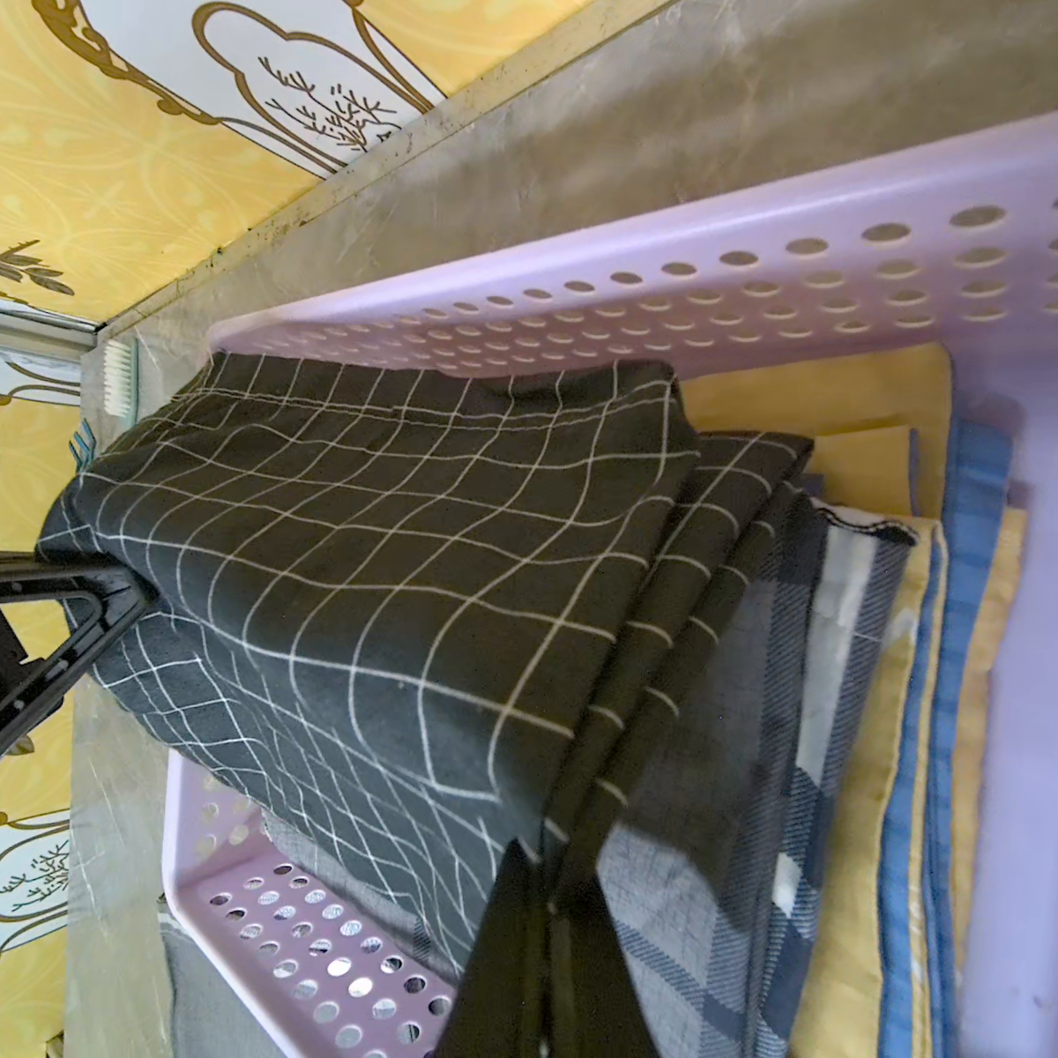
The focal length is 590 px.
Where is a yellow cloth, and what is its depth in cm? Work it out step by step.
Location: (1008, 553)
Endpoints: (951, 903), (1008, 509)
Apparent size = sqrt((1008 - 951)^2 + (903 - 509)^2) = 398 px
True size: about 9.8 cm
Depth = focal length * true size / apparent size = 590 * 9.8 / 398 = 14.5 cm
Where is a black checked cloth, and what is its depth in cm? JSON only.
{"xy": [450, 567], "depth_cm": 12.8}
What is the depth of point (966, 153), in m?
0.100
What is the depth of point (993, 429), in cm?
15.6
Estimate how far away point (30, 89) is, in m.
0.326
